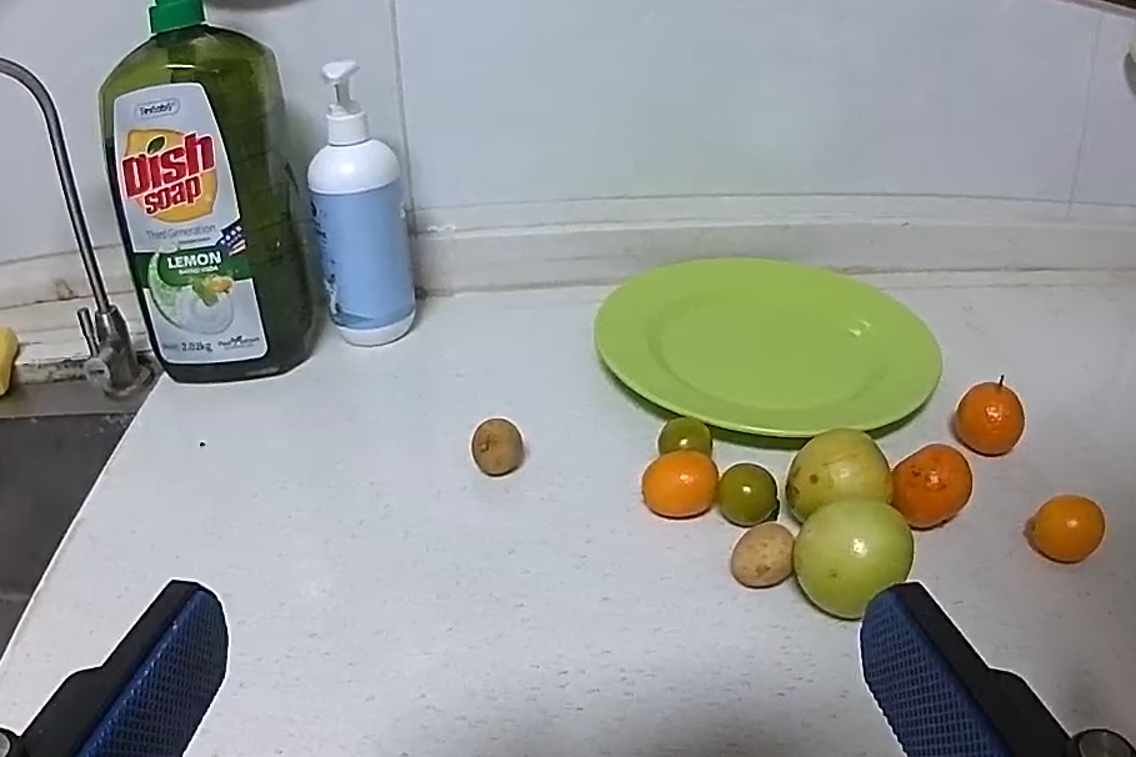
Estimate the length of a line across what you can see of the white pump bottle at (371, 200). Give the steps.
True size ≈ 6.0 cm
Endpoints: (312, 210), (405, 195)
Size in the image = √((405 − 312)² + (210 − 195)²) = 94 px
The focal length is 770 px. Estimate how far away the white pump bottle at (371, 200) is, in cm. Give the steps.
Depth = focal length × true size ÷ size in the image = 770 × 6.0 ÷ 94 = 49.1 cm
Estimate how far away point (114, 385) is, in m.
0.500
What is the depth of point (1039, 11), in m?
0.488
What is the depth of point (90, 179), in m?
0.519
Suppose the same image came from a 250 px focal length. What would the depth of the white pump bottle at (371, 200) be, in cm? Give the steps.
Depth = focal length × true size ÷ size in the image = 250 × 6.0 ÷ 94 = 16.0 cm
